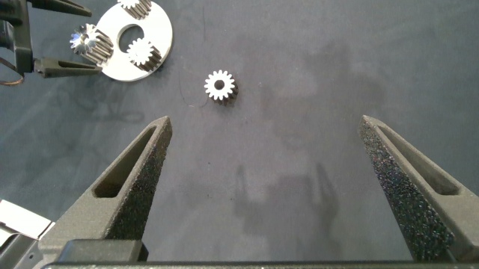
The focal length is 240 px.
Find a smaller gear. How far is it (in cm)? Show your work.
Pixel: (221, 88)
Edge pixels: (212, 74), (230, 99)
Size in pixels = sqrt((230 - 212)^2 + (99 - 74)^2) = 31 px
True size: about 4.2 cm
Distance from the camera = focal length * true size / size in pixels = 240 * 4.2 / 31 = 32.5 cm
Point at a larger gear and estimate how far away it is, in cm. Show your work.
Pixel: (92, 45)
Edge pixels: (82, 55), (102, 32)
Size in pixels = sqrt((102 - 82)^2 + (55 - 32)^2) = 30 px
True size: about 4.6 cm
Distance from the camera = focal length * true size / size in pixels = 240 * 4.6 / 30 = 36.8 cm
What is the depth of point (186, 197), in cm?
33.9
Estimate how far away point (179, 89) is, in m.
0.363
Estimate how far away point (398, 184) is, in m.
0.092
